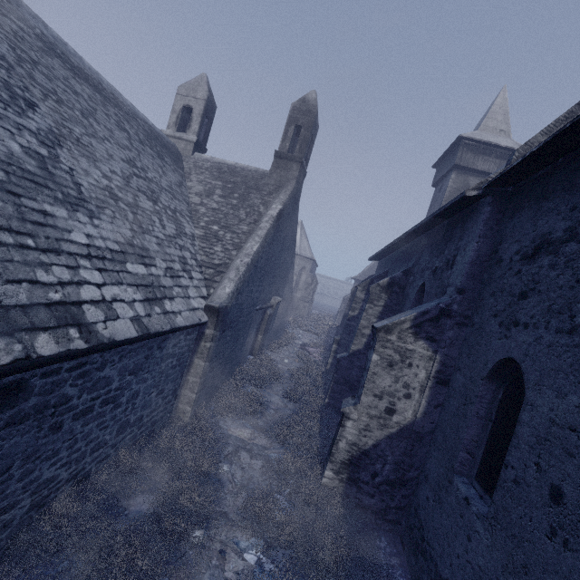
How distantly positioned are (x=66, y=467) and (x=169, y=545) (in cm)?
185

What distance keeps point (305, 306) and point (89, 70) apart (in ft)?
98.9

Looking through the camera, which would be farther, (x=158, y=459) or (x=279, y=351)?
(x=279, y=351)

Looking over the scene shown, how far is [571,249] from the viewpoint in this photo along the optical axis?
3717 mm

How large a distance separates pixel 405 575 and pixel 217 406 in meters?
5.55

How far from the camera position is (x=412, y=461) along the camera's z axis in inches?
232

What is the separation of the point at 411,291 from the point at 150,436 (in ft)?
26.5

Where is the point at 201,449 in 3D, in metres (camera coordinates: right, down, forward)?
(-2.05, 3.69, 6.73)

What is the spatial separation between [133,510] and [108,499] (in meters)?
0.45

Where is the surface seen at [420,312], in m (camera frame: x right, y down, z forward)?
(2.68, 0.46, 5.95)

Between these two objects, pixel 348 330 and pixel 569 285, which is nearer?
pixel 569 285

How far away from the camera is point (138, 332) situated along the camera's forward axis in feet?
15.1

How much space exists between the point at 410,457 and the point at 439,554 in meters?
1.58

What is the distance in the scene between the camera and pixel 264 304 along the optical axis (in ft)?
44.5

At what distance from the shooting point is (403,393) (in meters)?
5.98

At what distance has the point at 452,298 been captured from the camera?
231 inches

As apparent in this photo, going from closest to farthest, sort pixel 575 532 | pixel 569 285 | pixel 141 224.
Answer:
1. pixel 575 532
2. pixel 569 285
3. pixel 141 224

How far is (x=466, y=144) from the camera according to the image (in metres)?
17.4

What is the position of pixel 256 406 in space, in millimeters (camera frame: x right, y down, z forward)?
(-1037, 3652, 9094)

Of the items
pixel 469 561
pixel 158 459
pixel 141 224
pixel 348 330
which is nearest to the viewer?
pixel 469 561

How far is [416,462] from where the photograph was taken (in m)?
5.88

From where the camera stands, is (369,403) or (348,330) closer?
(369,403)

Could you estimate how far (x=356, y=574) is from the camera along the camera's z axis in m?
4.57
